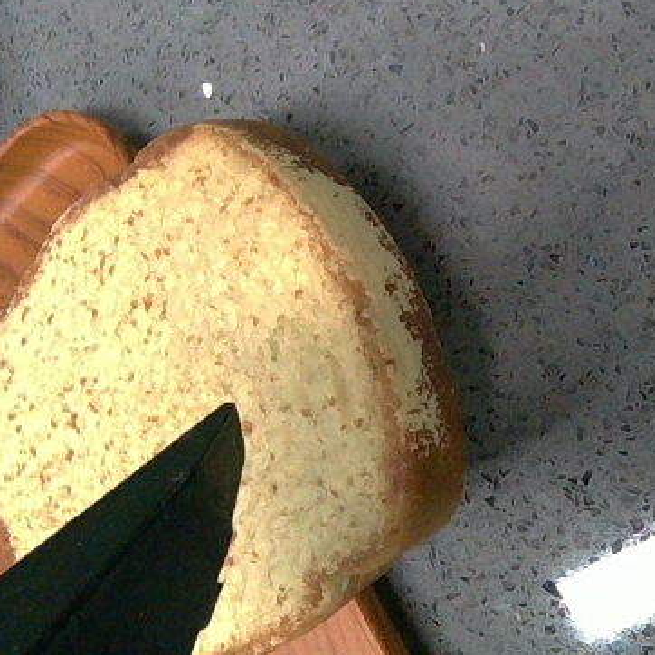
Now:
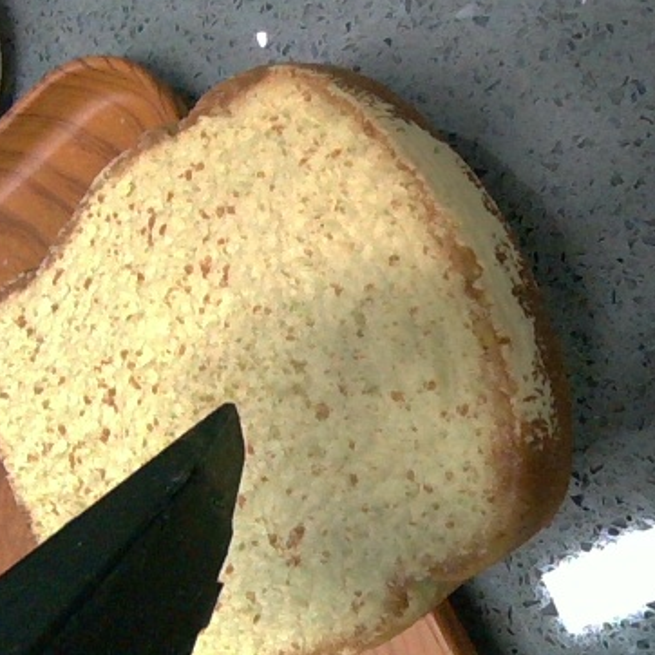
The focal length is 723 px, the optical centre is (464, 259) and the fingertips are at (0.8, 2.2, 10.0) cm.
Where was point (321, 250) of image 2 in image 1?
[240, 286]
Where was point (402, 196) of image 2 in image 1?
[303, 237]
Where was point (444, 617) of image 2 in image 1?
[370, 610]
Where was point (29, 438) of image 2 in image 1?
[5, 460]
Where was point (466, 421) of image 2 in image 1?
[361, 432]
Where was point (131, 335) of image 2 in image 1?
[88, 364]
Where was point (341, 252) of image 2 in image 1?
[256, 287]
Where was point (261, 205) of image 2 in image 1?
[190, 247]
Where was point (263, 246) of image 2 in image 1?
[193, 283]
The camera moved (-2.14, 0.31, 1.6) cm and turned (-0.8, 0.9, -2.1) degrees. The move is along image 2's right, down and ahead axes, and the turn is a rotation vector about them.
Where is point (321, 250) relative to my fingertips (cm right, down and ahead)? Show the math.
Same point in image 1: (240, 286)
Lens distortion: small
Corrected for the turn = (240, 286) rotated by (0.8, -0.9, 2.1) degrees = (227, 268)
Disparity in x = 227 - 321 = -94 px
Pixels from centre = 227 - 464 = -237 px
Depth = (focal length * move right - pixels from centre * move ahead) / disparity = (723 * (-2.14) - (-237) * 1.6) / (-94) = (-1547.22 - (-379.2)) / (-94) = -1168.02 / (-94) = 12.4 cm
Right of the camera = (x - centre x) * depth / focal length = (321 - 464) * 12.4 / 723 = -2.5 cm
Down from the camera = (y - centre y) * depth / focal length = (250 - 259) * 12.4 / 723 = -0.2 cm
From the fingertips = (right, down, depth) - fingertips = (-2.5, -0.2, 12.4) - (0.8, 2.2, 10.0) = (-3.3, -2.4, 2.4) cm
Would the fingertips close on that exact spot? no
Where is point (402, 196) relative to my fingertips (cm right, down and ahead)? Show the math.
Same point in image 1: (303, 237)
Lens distortion: small
Corrected for the turn = (303, 237) rotated by (0.8, -0.9, 2.1) degrees = (292, 221)
Disparity in x = 292 - 402 = -110 px
Pixels from centre = 292 - 464 = -172 px
Depth = (focal length * move right - pixels from centre * move ahead) / disparity = (723 * (-2.14) - (-172) * 1.6) / (-110) = (-1547.22 - (-275.2)) / (-110) = -1272.02 / (-110) = 11.6 cm
Right of the camera = (x - centre x) * depth / focal length = (402 - 464) * 11.6 / 723 = -1.0 cm
Down from the camera = (y - centre y) * depth / focal length = (196 - 259) * 11.6 / 723 = -1.0 cm
From the fingertips = (right, down, depth) - fingertips = (-1.0, -1.0, 11.6) - (0.8, 2.2, 10.0) = (-1.8, -3.2, 1.6) cm
Would the fingertips close on that exact spot? no
